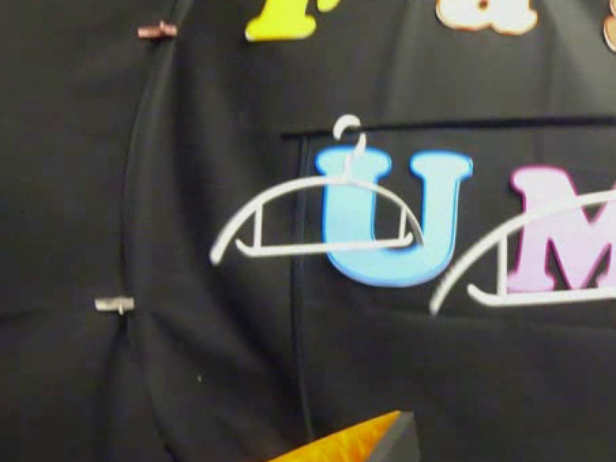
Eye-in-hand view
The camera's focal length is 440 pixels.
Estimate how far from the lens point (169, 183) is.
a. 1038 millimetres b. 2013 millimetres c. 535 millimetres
a
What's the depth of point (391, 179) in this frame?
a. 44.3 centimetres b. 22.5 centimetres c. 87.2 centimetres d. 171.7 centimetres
c
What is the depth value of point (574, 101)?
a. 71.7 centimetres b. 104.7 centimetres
a
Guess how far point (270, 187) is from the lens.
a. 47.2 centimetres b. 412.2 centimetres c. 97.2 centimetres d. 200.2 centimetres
c
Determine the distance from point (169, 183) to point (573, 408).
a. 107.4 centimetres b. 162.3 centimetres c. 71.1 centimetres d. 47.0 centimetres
a
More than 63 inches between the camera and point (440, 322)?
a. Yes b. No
b
